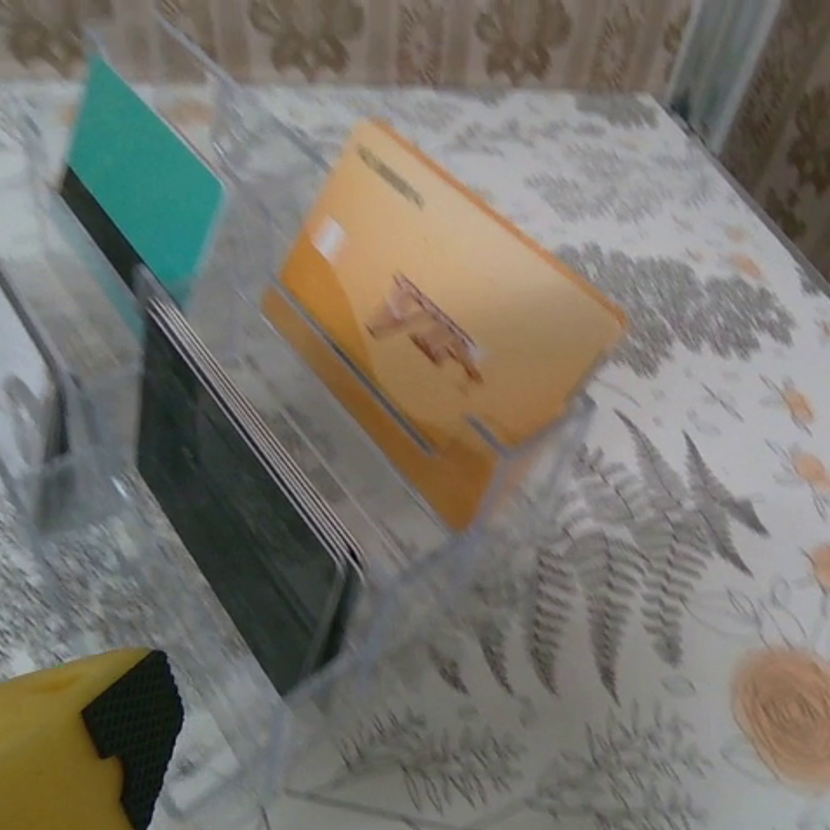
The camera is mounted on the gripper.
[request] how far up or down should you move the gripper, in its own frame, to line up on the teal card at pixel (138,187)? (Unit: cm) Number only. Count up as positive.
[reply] 5.0
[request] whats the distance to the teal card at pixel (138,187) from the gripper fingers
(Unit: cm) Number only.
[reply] 17.2
